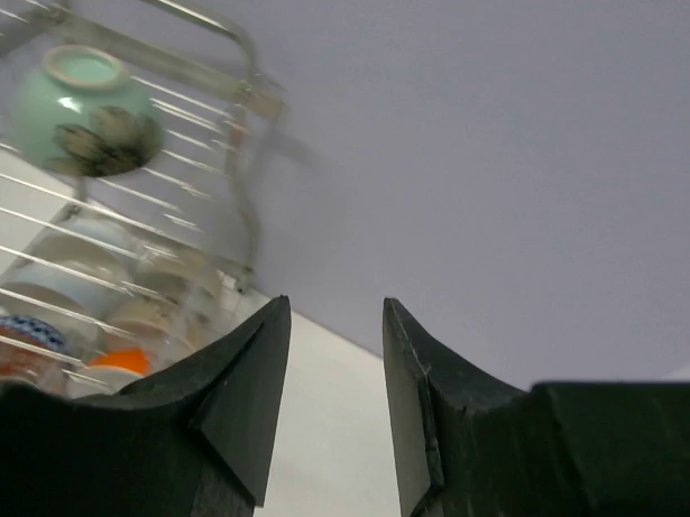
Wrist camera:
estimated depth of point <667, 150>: 386 mm
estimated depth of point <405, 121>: 455 mm
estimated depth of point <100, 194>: 719 mm
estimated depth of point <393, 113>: 453 mm
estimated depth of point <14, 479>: 35 mm
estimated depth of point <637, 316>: 514 mm
